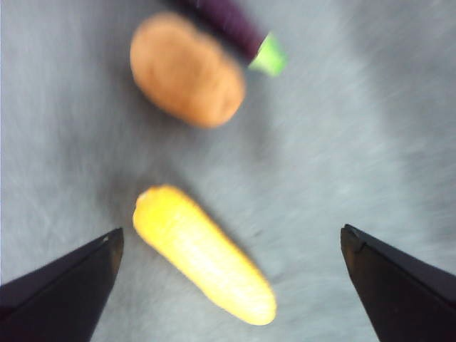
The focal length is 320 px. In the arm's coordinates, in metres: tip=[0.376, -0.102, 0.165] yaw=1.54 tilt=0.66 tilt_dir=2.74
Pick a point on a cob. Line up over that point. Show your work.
Cob: pixel (205, 254)
Where the gripper would land: (193, 244)
Error right in the picture ≈ 0.008 m
Error up in the picture ≈ -0.007 m
Picture right, in the arm's axes = (cos(yaw), sin(yaw)) = (cos(1.54), sin(1.54)) = (0.031, 1.000)
Picture up, in the arm's axes = (-sin(yaw), cos(yaw)) = (-1.000, 0.031)
Move = error right × picture right + error up × picture up = 0.008 × (0.031, 1.000) + (-0.007) × (-1.000, 0.031) = (0.007, 0.008) m
New position = tip + move = (0.376, -0.102) + (0.007, 0.008) = (0.383, -0.094) m
Distance to move = √(0.007² + 0.008²) = 0.011 m
Already lined up (within 0.02 m)? 0.011 < 0.02, so yes
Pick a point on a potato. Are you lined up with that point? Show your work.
Potato: pixel (187, 70)
Where the gripper would land: (193, 244)
Error right in the picture ≈ -0.012 m
Error up in the picture ≈ 0.128 m
Picture right, in the arm's axes = (cos(yaw), sin(yaw)) = (cos(1.54), sin(1.54)) = (0.031, 1.000)
Picture up, in the arm's axes = (-sin(yaw), cos(yaw)) = (-1.000, 0.031)
Move = error right × picture right + error up × picture up = -0.012 × (0.031, 1.000) + 0.128 × (-1.000, 0.031) = (-0.128, -0.008) m
New position = tip + move = (0.376, -0.102) + (-0.128, -0.008) = (0.248, -0.110) m
Distance to move = √((-0.128)² + (-0.008)²) = 0.128 m
Lined up (within 0.02 m)? 0.128 ≥ 0.02, so no
